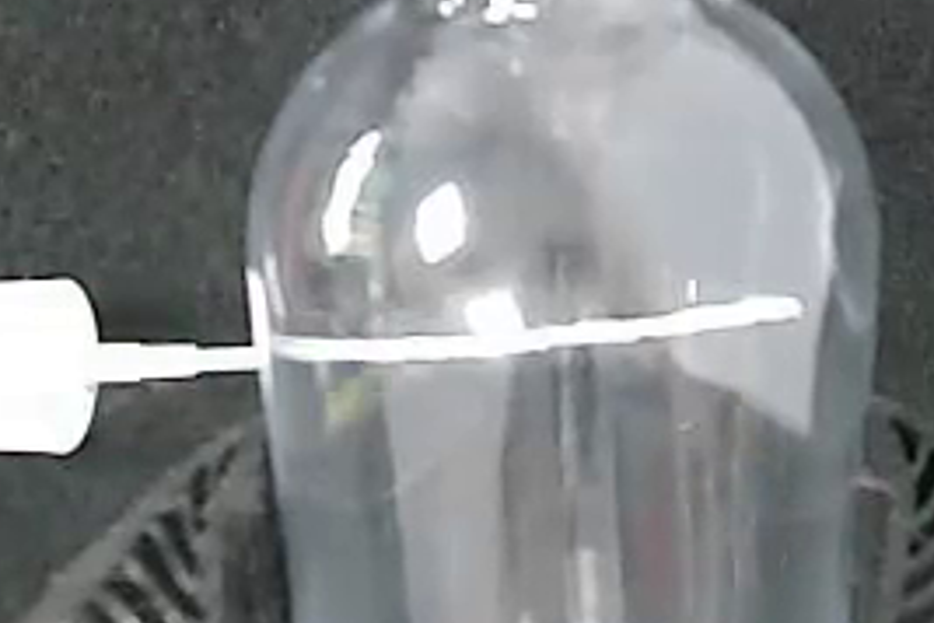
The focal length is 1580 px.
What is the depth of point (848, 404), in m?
0.14
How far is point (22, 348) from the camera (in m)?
0.20
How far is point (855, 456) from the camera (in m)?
0.14
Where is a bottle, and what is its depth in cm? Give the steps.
Position in the image: (564, 225)
Edge pixels: (271, 420), (862, 420)
Size in the image = 862 - 271 = 591 px
Physical size: about 5.1 cm
Distance = focal length * physical size / size in the image = 1580 * 5.1 / 591 = 13.6 cm
